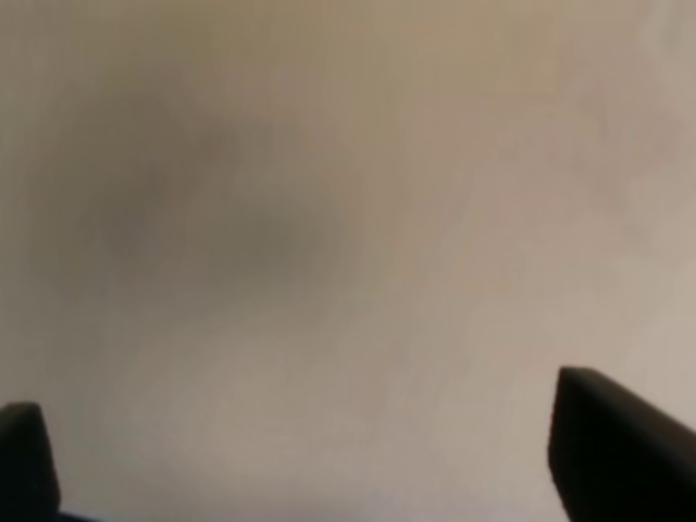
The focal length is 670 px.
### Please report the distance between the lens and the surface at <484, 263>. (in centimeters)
Close to 33.8 cm.

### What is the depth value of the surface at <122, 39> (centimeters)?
35.9 cm.

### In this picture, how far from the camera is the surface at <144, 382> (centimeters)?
That's 34.1 cm.

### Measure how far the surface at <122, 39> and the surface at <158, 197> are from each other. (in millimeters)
It comes to 88 mm.

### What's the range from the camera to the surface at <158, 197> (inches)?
About 13.8 in from the camera.

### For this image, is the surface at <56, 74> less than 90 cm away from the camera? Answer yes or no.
Yes

